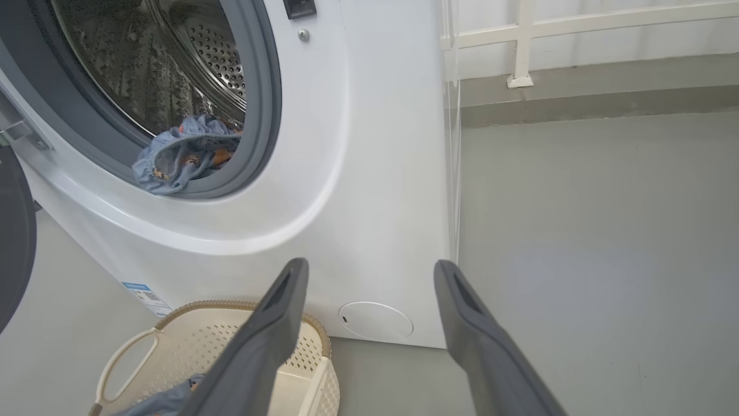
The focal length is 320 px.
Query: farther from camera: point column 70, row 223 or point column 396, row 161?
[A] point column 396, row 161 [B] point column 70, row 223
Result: [B] point column 70, row 223
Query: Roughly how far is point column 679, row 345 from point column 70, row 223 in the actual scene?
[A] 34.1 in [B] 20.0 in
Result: [A] 34.1 in
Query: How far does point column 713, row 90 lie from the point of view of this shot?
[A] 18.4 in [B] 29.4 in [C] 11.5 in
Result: [B] 29.4 in
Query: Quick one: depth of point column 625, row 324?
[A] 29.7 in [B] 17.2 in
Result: [B] 17.2 in
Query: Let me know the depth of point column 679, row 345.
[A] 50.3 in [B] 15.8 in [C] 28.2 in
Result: [B] 15.8 in
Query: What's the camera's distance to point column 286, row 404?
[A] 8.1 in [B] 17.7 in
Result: [B] 17.7 in
